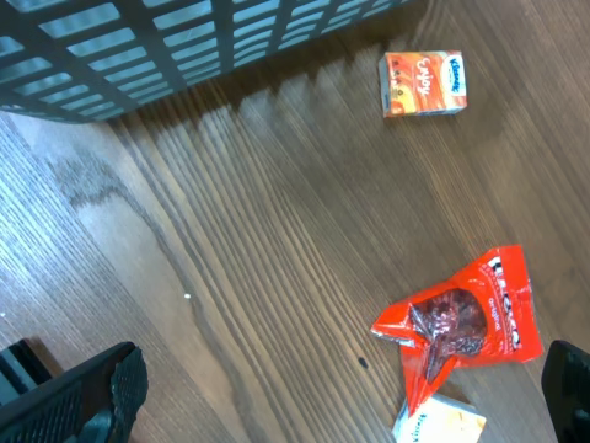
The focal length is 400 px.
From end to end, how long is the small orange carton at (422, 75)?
3.0 in
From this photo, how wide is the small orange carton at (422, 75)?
2.1 in
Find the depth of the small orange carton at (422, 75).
13.8 in
